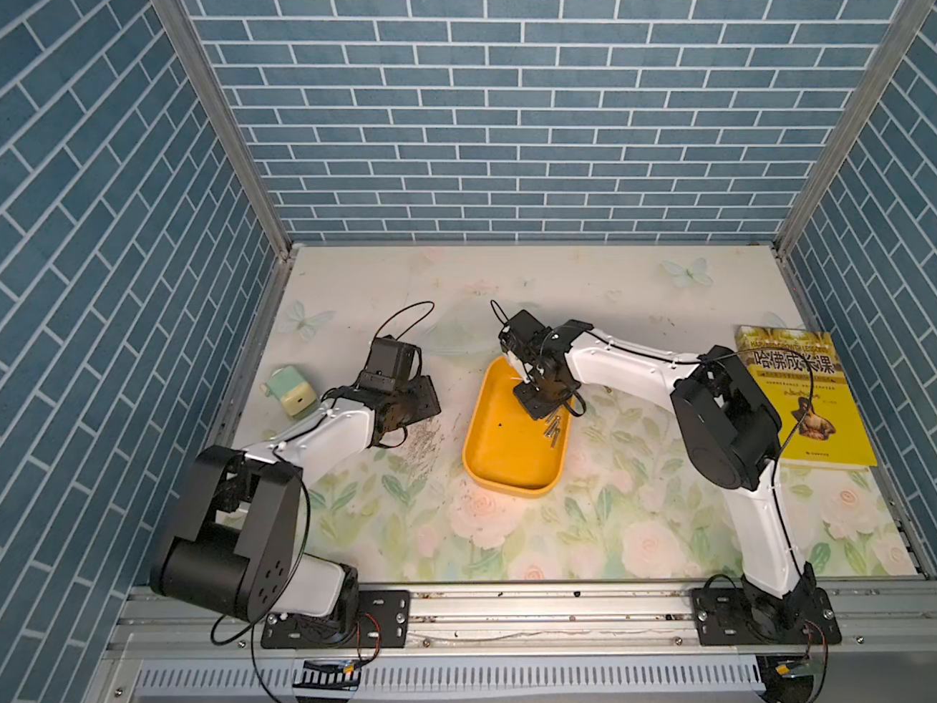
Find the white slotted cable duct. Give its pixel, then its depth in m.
(153, 678), 0.709 m
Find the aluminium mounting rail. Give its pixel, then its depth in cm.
(875, 616), 77.0 cm
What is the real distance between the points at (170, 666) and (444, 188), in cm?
90.8
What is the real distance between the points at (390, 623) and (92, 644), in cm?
39.0
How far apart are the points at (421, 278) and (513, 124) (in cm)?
38.7
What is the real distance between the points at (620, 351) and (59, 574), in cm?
74.4
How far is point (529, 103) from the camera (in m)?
0.995
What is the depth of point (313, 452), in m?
0.527
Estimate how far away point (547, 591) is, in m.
0.789
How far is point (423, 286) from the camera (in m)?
1.162
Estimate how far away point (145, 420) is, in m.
0.810
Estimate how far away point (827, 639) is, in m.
0.734
